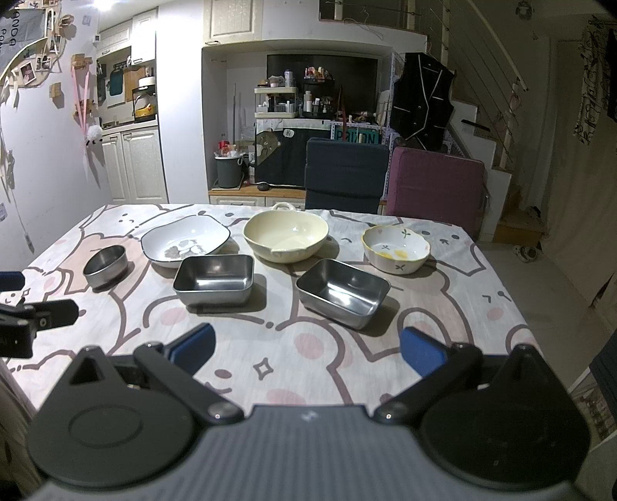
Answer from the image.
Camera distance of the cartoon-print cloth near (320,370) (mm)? Roughly 365 mm from the viewpoint.
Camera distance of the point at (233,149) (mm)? Roughly 2227 mm from the viewpoint.
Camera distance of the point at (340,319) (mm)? Roughly 429 mm from the viewpoint.
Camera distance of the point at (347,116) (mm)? Roughly 2104 mm from the viewpoint.
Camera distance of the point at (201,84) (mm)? Roughly 1791 mm from the viewpoint.
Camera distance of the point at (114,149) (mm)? Roughly 2096 mm from the viewpoint.
